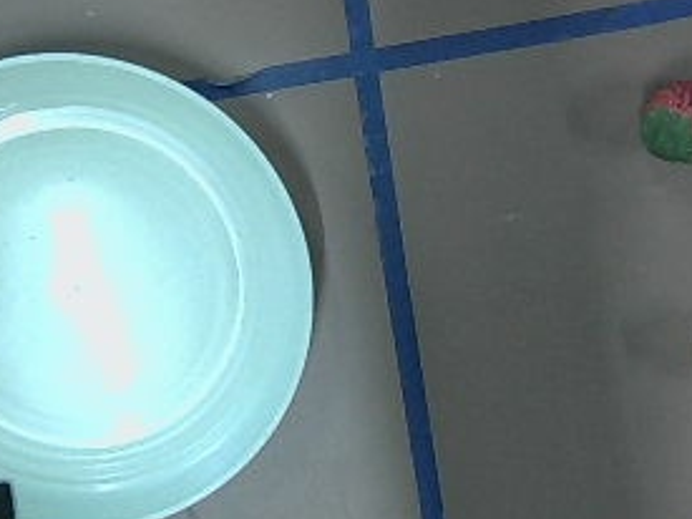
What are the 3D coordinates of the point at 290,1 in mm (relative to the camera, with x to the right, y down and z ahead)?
(-22, -103, 465)

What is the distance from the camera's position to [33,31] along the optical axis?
46.3cm

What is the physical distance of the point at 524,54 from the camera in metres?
0.474

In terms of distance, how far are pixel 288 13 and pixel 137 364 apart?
0.514ft

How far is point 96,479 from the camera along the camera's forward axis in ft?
1.614

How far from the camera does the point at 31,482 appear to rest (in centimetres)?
48.9

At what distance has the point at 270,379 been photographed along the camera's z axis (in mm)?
480

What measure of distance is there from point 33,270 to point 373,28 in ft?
0.557

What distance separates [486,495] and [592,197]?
0.446 ft

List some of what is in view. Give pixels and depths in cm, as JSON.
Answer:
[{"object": "pale mint plate", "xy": [66, 288], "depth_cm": 48.1}]

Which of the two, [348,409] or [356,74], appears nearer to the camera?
[356,74]

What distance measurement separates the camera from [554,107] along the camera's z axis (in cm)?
48.0

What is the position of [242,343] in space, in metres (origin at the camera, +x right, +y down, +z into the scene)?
(-0.042, 0.035, 0.483)

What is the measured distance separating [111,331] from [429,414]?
0.455 ft

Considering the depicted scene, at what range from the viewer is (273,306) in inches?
18.74

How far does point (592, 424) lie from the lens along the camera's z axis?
0.511 meters
